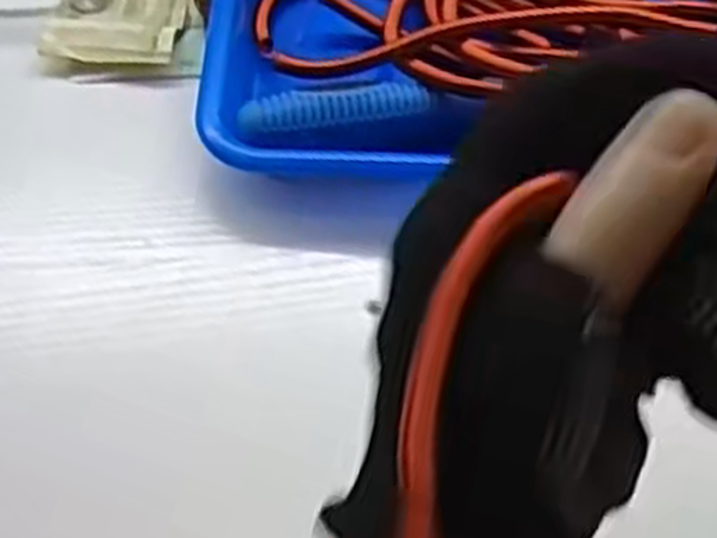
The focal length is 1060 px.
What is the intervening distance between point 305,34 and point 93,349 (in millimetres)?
234

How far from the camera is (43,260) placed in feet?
1.859

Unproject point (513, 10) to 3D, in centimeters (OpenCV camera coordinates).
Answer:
(6.9, -11.7, 50.3)

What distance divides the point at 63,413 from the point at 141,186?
0.141 meters

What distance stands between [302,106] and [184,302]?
24.7cm

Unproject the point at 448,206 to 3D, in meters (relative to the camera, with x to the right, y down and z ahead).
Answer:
(0.019, -0.014, 0.243)

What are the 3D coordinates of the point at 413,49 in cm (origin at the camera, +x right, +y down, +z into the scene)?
(2.2, -9.3, 46.7)

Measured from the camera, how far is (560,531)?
243 mm

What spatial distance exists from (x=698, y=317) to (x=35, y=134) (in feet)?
1.291

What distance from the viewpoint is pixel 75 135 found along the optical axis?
0.561 meters

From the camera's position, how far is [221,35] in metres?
0.476

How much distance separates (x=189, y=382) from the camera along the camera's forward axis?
26.81 inches

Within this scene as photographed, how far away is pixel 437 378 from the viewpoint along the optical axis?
219 mm

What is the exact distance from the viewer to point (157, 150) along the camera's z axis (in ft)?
2.002

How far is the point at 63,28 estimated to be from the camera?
19.58 inches

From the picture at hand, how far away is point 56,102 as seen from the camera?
0.545 metres
